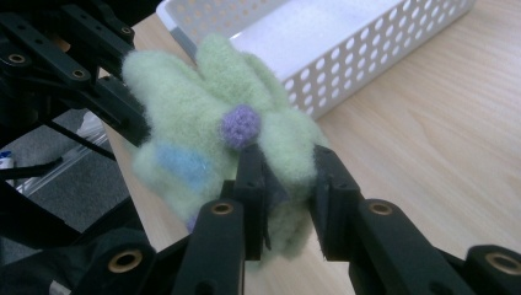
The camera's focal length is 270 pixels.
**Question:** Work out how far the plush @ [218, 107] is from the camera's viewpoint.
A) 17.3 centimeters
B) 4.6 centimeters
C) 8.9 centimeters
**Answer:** C

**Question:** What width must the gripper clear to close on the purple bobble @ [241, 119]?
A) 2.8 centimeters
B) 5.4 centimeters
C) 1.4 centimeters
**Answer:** C

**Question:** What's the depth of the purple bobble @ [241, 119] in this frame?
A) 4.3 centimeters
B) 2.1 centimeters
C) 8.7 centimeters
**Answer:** C

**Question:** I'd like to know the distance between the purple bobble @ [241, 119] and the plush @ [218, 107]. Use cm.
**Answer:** 0.9 centimeters

